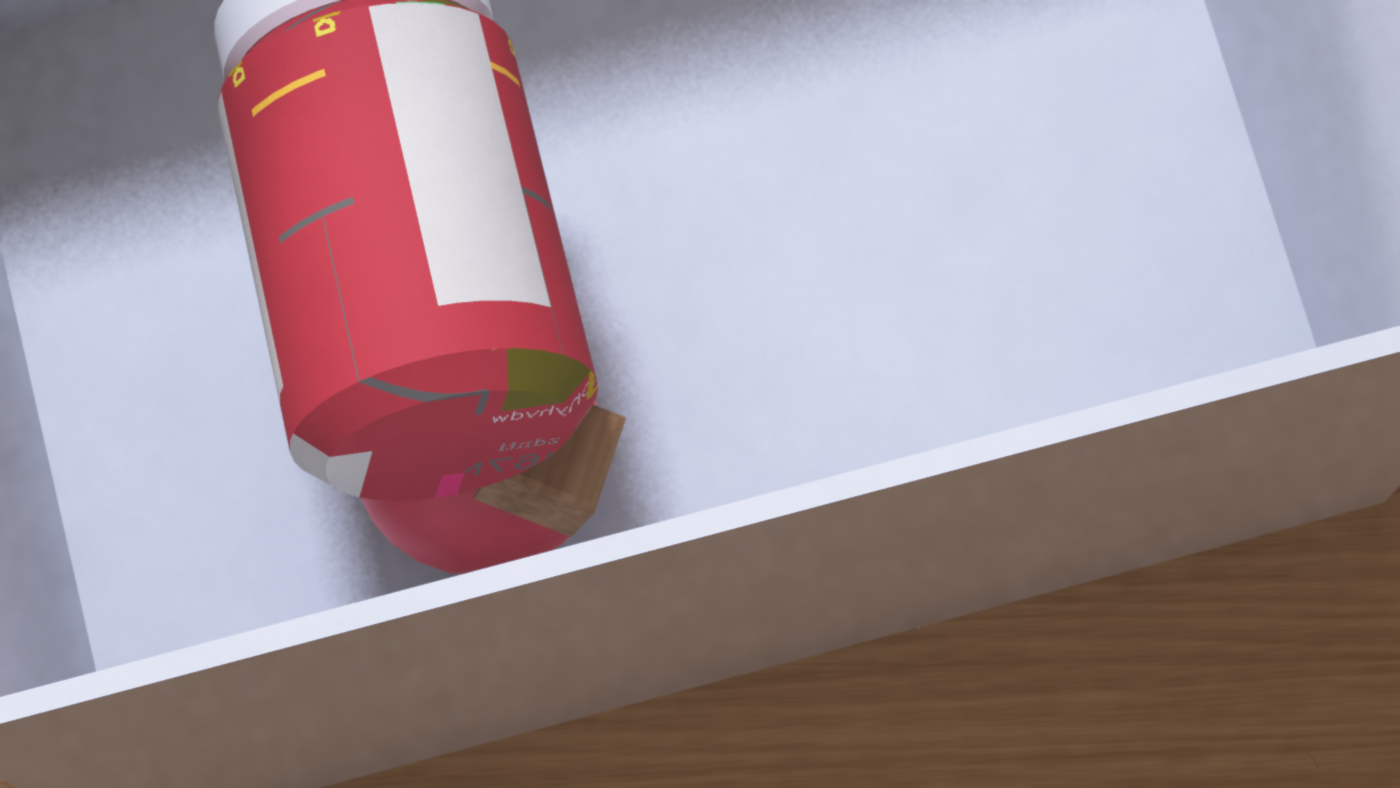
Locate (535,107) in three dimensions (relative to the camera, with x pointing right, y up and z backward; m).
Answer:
(-0.039, 0.068, -0.776)

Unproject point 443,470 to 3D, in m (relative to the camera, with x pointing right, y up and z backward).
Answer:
(-0.051, -0.015, -0.654)

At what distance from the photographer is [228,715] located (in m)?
0.625

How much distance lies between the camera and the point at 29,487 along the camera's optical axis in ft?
2.363

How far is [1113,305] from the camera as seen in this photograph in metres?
0.762

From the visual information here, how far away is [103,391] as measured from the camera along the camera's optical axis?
0.761m

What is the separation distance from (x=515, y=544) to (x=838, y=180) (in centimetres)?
12.6

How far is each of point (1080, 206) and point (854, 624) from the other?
120 millimetres

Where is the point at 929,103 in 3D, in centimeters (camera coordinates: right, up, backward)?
(5.4, 6.9, -77.5)

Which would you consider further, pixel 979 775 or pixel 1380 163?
pixel 979 775

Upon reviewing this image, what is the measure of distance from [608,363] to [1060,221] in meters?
0.111

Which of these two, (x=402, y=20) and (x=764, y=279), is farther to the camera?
(x=764, y=279)

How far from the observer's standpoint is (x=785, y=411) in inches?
29.82

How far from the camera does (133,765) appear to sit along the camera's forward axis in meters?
0.650

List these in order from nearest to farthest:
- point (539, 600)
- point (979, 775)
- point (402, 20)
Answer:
point (539, 600), point (402, 20), point (979, 775)

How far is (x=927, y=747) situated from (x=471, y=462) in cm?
14.7

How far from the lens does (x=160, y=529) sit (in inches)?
29.65

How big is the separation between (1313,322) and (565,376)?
0.208 metres

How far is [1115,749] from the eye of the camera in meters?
0.741

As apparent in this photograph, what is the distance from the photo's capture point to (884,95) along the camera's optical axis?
775 mm

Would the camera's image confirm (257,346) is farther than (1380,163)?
Yes

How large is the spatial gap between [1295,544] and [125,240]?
0.282 meters

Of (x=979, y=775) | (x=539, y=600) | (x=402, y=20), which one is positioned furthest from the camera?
(x=979, y=775)
